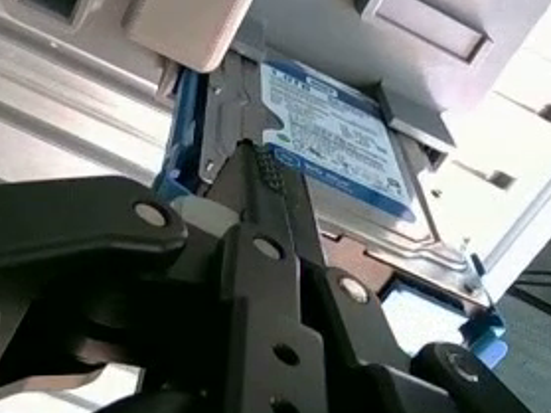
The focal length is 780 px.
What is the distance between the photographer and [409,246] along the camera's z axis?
0.248 metres

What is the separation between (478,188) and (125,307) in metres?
0.319

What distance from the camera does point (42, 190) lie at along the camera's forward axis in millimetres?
104

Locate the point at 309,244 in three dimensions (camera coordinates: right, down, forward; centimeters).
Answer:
(0.5, 0.6, 13.3)

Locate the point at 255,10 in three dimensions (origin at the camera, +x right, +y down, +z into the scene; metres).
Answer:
(-0.009, -0.085, 0.344)

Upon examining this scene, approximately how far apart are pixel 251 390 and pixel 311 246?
0.172 ft

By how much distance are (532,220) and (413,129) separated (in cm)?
11.2

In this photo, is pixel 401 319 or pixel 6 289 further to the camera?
pixel 401 319

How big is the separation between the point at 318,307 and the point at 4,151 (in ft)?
0.977

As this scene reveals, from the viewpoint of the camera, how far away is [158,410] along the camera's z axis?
0.278 ft

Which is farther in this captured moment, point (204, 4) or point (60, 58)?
point (60, 58)

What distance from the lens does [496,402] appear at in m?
0.112

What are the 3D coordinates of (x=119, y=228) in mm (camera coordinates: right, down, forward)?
(-21, 3, 104)

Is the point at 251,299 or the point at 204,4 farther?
the point at 204,4

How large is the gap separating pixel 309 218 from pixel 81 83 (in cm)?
24.8

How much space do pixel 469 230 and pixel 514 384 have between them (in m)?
1.202

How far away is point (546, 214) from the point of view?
409 millimetres

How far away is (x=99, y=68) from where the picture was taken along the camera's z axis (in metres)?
0.361

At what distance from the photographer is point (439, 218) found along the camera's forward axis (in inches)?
11.08

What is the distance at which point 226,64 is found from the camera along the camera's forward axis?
301 mm

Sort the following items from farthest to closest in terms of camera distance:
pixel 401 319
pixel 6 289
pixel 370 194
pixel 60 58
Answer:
pixel 60 58 > pixel 370 194 > pixel 401 319 > pixel 6 289

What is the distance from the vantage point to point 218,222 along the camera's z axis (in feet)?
0.432

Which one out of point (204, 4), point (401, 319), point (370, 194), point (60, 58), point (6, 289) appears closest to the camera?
point (6, 289)
